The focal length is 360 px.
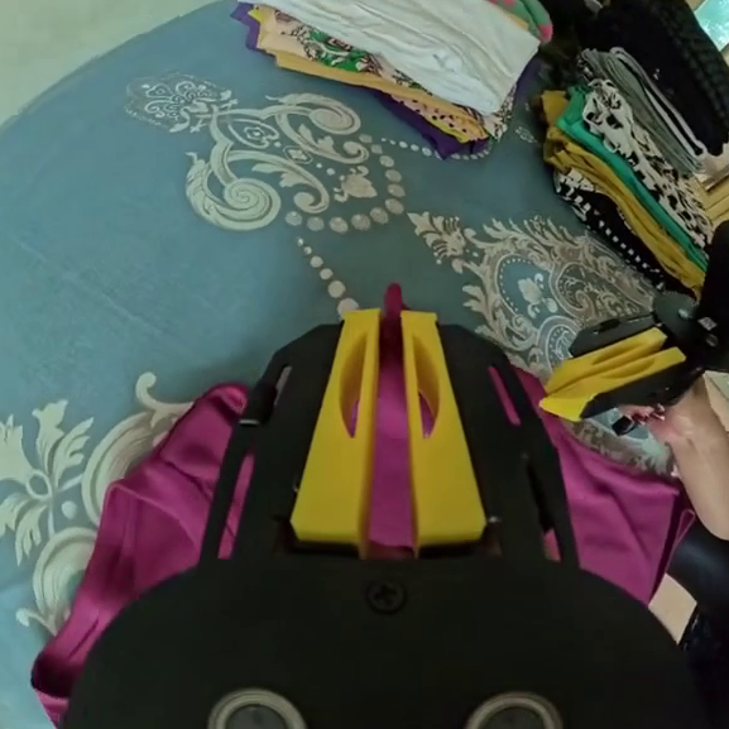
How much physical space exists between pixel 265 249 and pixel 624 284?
784 millimetres

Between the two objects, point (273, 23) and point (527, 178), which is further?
point (527, 178)

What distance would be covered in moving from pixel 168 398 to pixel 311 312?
197 mm

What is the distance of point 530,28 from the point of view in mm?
594

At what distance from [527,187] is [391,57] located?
0.396m

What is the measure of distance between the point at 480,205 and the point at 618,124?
38.1 centimetres

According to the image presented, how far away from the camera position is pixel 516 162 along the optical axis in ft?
2.204

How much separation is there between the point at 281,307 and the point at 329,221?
15.3cm

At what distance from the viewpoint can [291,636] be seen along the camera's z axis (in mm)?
47

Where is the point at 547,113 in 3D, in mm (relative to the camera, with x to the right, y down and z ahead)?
(472, -642, 689)

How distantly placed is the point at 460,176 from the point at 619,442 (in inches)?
23.09

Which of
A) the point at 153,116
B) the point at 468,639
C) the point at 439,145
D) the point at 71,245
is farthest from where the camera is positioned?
the point at 439,145

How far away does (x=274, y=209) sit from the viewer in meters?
0.455

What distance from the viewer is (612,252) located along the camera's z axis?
70.2cm

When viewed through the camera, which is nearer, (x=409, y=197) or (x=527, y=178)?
(x=409, y=197)

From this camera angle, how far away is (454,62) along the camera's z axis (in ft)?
1.502

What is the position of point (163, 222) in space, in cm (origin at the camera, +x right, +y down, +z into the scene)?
(-26.7, -17.8, 39.9)

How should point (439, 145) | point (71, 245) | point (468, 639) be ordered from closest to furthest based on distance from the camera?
point (468, 639)
point (71, 245)
point (439, 145)

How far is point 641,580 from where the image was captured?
0.460 meters

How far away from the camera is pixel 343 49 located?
0.472 meters

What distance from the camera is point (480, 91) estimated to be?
46.8 cm

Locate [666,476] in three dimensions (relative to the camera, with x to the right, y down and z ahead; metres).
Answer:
(0.590, 0.241, 0.528)

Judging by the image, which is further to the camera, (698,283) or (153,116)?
(698,283)
